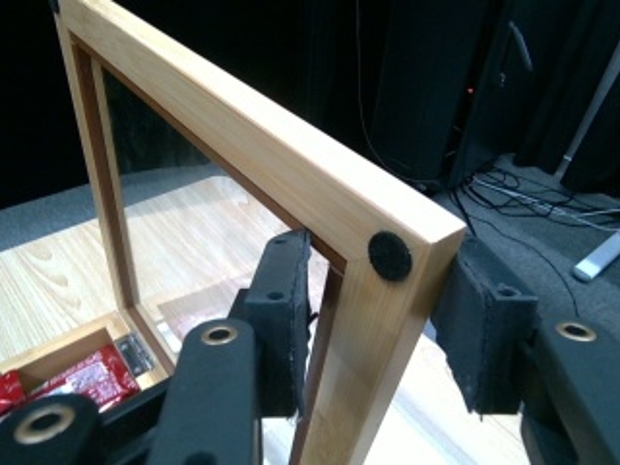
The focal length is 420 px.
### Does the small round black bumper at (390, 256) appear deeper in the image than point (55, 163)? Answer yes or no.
no

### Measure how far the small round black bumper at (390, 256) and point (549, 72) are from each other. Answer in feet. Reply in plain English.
Roughly 6.6 ft.

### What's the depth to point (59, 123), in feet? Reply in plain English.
It's 4.3 ft away.

